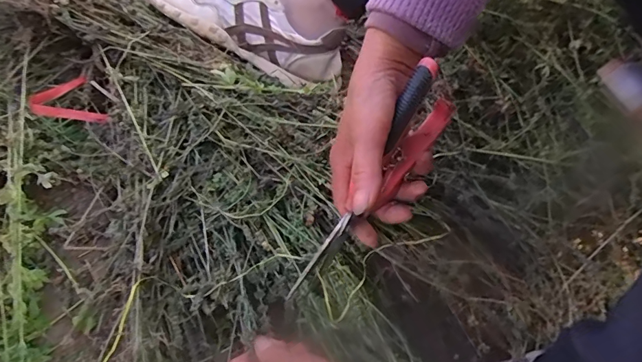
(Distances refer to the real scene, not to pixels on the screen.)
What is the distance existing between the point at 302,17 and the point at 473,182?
256 mm

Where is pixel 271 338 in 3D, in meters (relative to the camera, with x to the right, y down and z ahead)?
(-0.037, 0.117, 0.324)

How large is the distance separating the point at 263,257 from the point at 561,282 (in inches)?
10.05

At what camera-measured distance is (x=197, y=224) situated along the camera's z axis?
40.0cm

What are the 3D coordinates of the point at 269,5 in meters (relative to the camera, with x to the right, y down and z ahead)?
(-0.057, -0.192, 0.475)

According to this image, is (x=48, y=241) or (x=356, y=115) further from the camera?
(x=48, y=241)

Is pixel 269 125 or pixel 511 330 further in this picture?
pixel 269 125

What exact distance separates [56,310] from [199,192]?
0.552ft

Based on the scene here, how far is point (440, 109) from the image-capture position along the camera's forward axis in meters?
0.355

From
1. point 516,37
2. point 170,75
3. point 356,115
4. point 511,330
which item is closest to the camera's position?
point 356,115

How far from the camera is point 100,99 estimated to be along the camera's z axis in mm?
497

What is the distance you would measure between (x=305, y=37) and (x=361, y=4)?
71mm

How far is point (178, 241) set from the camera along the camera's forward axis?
39.1 cm

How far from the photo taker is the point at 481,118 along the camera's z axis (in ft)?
1.654

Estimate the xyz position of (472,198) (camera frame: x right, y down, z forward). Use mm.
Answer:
(136, 16, 389)

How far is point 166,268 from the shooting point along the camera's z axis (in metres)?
0.385

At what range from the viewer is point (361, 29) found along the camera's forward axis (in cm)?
58.1

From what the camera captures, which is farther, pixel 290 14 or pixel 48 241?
pixel 290 14

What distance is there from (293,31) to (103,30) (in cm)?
20.1

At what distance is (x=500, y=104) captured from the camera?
1.634 feet

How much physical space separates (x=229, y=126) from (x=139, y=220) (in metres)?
0.127

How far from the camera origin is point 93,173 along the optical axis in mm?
449

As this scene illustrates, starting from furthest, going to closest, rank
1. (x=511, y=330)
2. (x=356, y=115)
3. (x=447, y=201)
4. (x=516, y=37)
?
(x=516, y=37)
(x=447, y=201)
(x=511, y=330)
(x=356, y=115)
